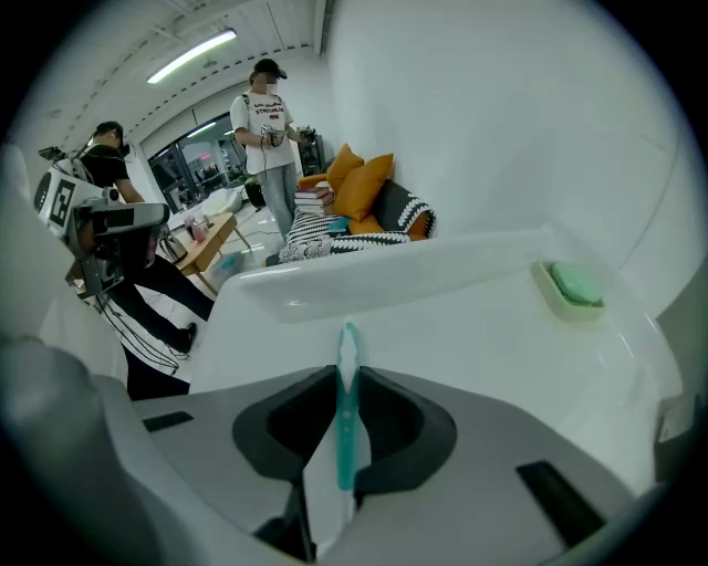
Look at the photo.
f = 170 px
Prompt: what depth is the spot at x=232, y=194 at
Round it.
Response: approximately 281 cm

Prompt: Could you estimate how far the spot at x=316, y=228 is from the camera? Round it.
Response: approximately 105 cm

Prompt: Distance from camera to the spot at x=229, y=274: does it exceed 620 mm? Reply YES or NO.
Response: YES

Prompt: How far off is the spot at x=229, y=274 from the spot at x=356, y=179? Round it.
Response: approximately 151 cm

